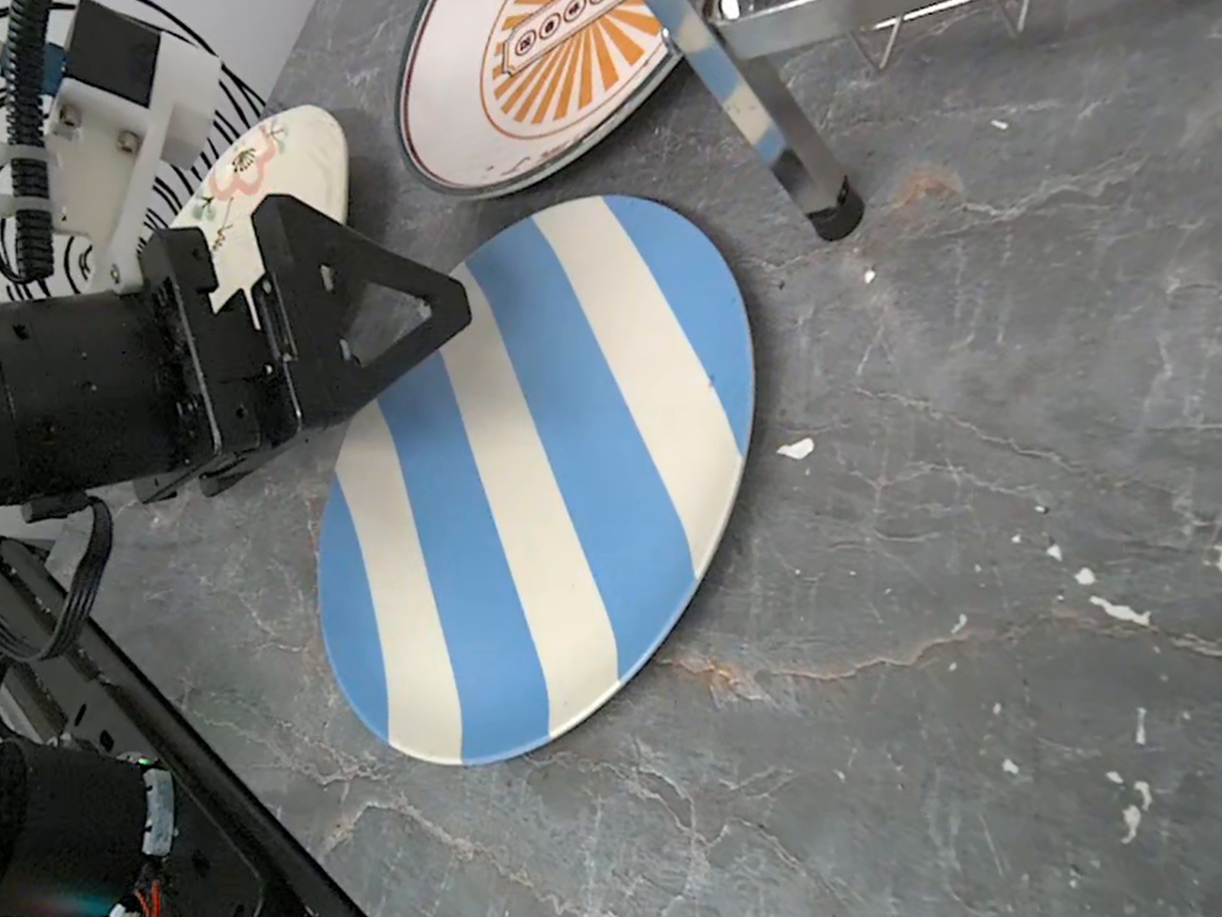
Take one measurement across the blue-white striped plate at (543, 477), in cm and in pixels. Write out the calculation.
True size ≈ 19.9 cm
Opposite edges: (366, 725), (714, 244)
Size in pixels = √((714 − 366)² + (725 − 244)²) = 594 px
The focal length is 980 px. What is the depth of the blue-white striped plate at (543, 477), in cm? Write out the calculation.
Distance from the camera = focal length × true size / size in pixels = 980 × 19.9 / 594 = 32.8 cm
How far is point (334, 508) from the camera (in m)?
0.410
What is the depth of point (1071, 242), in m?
0.259
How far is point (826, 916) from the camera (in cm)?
24.0
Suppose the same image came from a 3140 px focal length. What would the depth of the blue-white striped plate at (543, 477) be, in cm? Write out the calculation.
Distance from the camera = focal length × true size / size in pixels = 3140 × 19.9 / 594 = 105.2 cm
